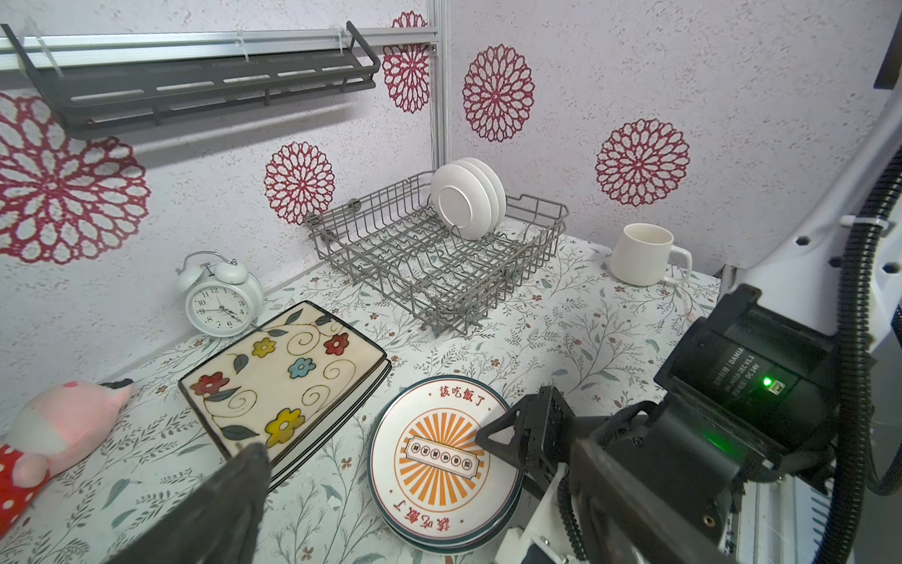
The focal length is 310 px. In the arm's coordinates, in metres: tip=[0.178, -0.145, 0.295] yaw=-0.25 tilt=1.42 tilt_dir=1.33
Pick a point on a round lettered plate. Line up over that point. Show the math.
Round lettered plate: pixel (446, 492)
Where the gripper would land: below the image
Offset right in the image ~ 0.008 m
Offset up in the image ~ 0.109 m
Image right, in the arm's axes = (cos(yaw), sin(yaw)) = (cos(-0.25), sin(-0.25)) = (0.969, -0.247)
Image up, in the arm's axes = (-sin(yaw), cos(yaw)) = (0.247, 0.969)
Move = offset right * image right + offset up * image up = 0.008 * (0.969, -0.247) + 0.109 * (0.247, 0.969) = (0.035, 0.104) m
Goal = tip + move = (0.178, -0.145) + (0.035, 0.104) = (0.213, -0.041) m
Length of the move = sqrt(0.035**2 + 0.104**2) = 0.110 m
Lined up before moving (within 0.02 m)? 0.110 >= 0.02, so no
